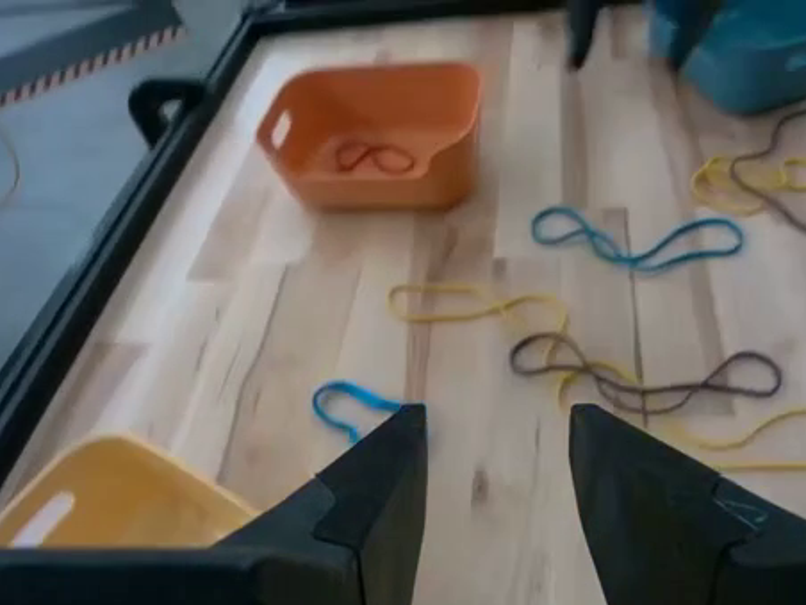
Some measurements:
Input: Where is the teal basket located at [765, 56] relative to my fingertips, in my own frame, in cm? Reply in plain English.
Output: Move 20.1 centimetres to the right, 9.5 centimetres up and 32.3 centimetres forward.
Input: How far in front of the end effector tip, along its axis, is the yellow plastic tub located at [115, 497], in cm? Reply in plain English.
Output: Around 14.3 centimetres forward.
Input: Before grasping the orange basket located at [368, 127], what lateral and vertical alignment move is needed, in cm? Reply in plain English.
Output: Needs 7.6 centimetres to the left and 4.7 centimetres up to point at the orange basket located at [368, 127].
Input: Please estimate how far the orange basket located at [368, 127] lies ahead of the gripper tips along its pointing axis. Measure in cm. Reply in plain English.
Output: Close to 39.7 centimetres.
Input: Is the target, the yellow plastic tub located at [115, 497], left or right of where the fingers are? Reply in plain English.
Output: The answer is left.
Input: How far above or below the gripper's pointing line does the yellow plastic tub located at [115, 497] sit in the in-hand camera, in cm? Reply in plain English.
Output: You need 12.2 centimetres down.
